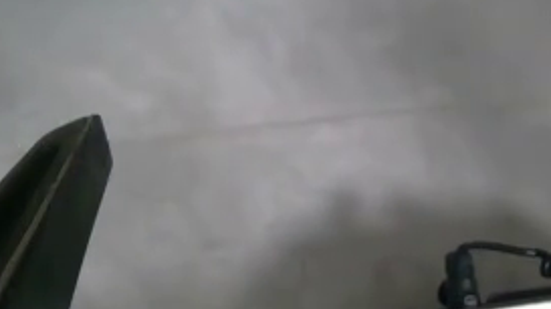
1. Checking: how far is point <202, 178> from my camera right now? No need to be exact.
roughly 0.73 m
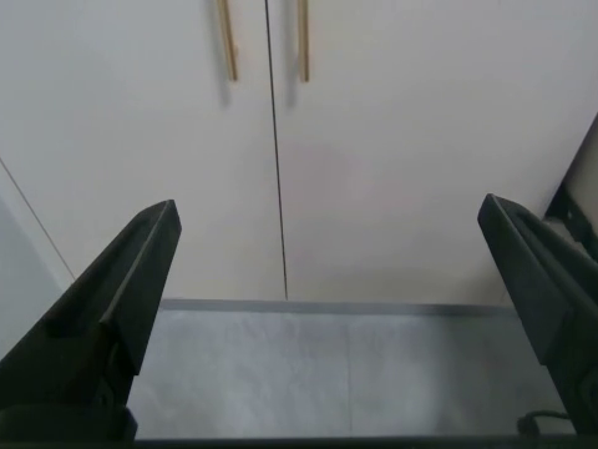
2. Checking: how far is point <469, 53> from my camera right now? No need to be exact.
roughly 0.44 m
